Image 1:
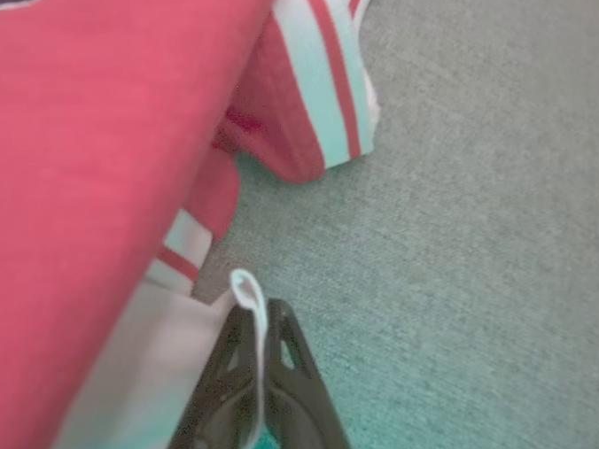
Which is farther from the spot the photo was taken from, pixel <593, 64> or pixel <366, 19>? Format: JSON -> {"estimate": "pixel <593, 64>"}
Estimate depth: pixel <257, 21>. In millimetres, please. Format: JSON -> {"estimate_mm": 88}
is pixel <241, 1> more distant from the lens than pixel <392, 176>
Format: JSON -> {"estimate": false}
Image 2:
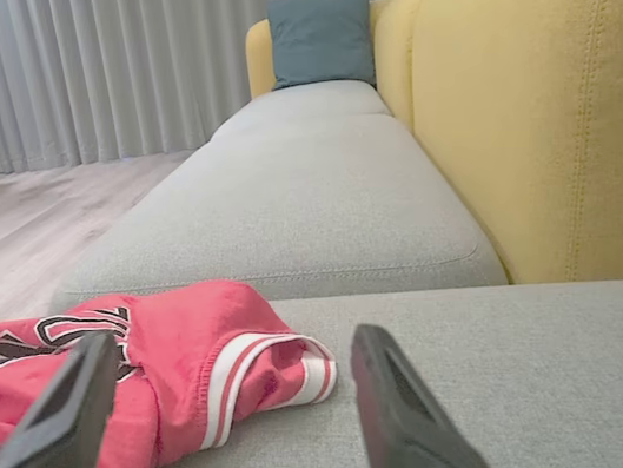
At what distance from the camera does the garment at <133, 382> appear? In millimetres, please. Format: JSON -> {"estimate_mm": 273}
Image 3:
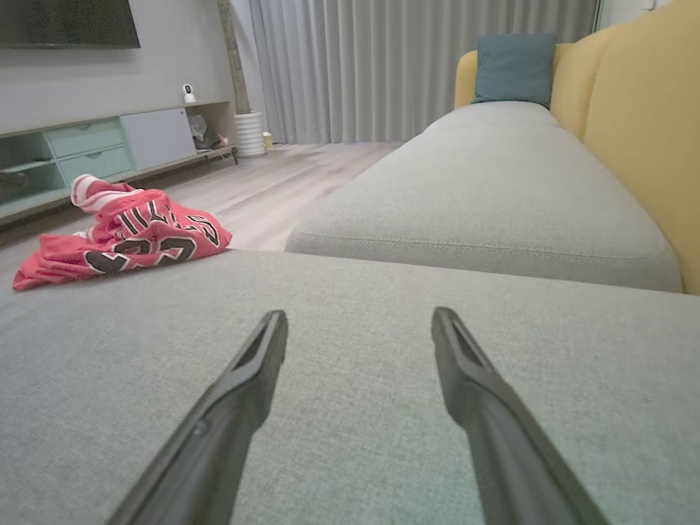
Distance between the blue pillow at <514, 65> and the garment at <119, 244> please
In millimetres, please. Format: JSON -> {"estimate_mm": 2506}
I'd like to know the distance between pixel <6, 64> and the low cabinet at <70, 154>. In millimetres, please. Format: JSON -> {"estimate_mm": 577}
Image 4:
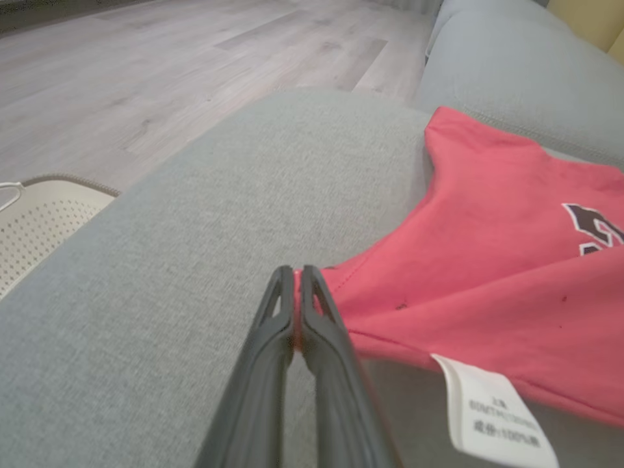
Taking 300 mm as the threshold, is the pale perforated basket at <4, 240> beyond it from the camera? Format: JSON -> {"estimate": true}
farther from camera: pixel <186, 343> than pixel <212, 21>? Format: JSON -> {"estimate": false}
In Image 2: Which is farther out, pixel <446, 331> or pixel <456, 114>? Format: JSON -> {"estimate": "pixel <456, 114>"}
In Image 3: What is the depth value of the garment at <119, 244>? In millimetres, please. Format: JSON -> {"estimate_mm": 375}
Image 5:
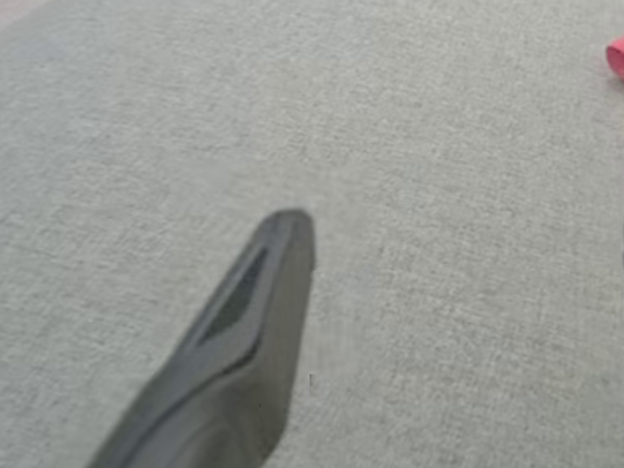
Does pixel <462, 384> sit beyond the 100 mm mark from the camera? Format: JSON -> {"estimate": true}
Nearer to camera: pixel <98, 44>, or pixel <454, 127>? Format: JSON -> {"estimate": "pixel <454, 127>"}
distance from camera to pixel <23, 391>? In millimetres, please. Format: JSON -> {"estimate_mm": 220}
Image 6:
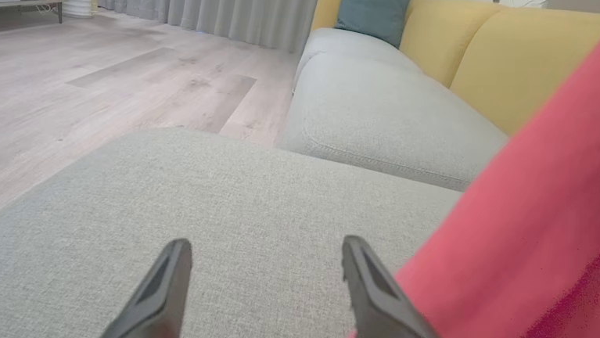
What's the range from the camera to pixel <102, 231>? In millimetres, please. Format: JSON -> {"estimate_mm": 283}
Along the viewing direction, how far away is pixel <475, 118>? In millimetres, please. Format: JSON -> {"estimate_mm": 1074}
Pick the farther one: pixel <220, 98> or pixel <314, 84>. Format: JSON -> {"estimate": "pixel <220, 98>"}
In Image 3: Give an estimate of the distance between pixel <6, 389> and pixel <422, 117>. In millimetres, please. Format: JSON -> {"estimate_mm": 3651}
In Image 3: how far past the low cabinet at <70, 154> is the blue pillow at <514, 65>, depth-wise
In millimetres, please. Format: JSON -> {"estimate_mm": 305}
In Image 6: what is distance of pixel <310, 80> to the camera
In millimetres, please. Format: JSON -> {"estimate_mm": 1160}
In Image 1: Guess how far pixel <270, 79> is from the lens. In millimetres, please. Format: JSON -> {"estimate_mm": 99}
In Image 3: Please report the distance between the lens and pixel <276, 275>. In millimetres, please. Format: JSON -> {"estimate_mm": 341}
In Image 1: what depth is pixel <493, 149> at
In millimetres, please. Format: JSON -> {"estimate_mm": 157}
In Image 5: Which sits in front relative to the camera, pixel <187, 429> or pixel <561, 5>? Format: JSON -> {"estimate": "pixel <187, 429>"}
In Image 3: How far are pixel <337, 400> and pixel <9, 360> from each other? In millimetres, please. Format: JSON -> {"estimate_mm": 247}
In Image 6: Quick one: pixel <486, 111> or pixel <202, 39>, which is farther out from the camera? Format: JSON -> {"estimate": "pixel <202, 39>"}
